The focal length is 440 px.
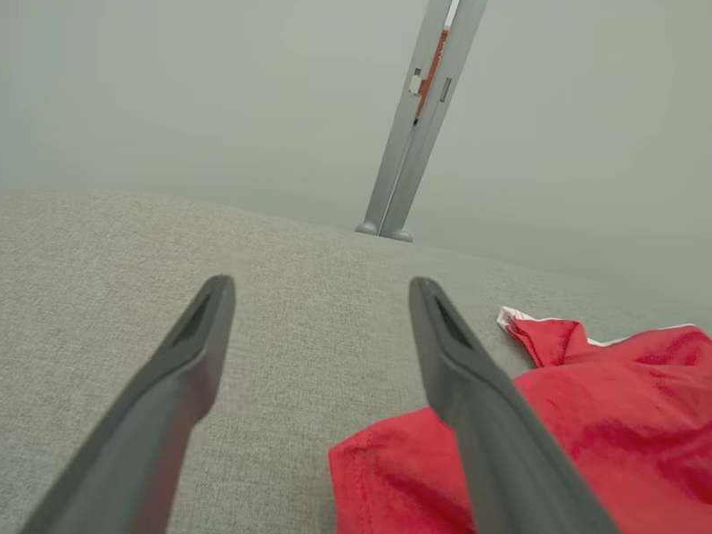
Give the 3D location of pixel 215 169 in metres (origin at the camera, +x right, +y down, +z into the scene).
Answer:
(-0.238, -0.165, 0.716)

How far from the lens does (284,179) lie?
733 mm

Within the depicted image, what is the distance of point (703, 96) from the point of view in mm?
699

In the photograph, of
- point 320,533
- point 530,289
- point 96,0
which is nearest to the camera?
point 320,533

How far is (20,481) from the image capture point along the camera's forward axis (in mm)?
174

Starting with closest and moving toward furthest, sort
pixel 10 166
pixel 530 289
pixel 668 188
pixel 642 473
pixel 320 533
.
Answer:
pixel 320 533 < pixel 642 473 < pixel 530 289 < pixel 10 166 < pixel 668 188

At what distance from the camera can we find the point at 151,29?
23.64 inches

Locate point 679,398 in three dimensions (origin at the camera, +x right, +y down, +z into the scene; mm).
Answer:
(178, 73, 255)

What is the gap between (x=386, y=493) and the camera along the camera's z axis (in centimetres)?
18.7

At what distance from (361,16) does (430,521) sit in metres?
0.631

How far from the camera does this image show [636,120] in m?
0.714

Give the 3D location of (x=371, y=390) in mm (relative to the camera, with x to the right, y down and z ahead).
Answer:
(9, 76, 271)

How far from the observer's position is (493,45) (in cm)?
64.6

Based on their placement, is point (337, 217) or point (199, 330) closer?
point (199, 330)

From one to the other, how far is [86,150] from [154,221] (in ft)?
1.423

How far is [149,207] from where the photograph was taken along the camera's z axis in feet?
1.326

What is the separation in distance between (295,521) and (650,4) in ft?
2.560

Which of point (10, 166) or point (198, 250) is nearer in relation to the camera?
point (198, 250)

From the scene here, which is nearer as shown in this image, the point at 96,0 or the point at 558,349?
the point at 558,349

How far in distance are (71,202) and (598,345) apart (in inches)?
18.86

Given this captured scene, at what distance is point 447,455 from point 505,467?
14.2cm

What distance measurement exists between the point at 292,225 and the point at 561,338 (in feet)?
0.858

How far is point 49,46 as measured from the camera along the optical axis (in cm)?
59.7
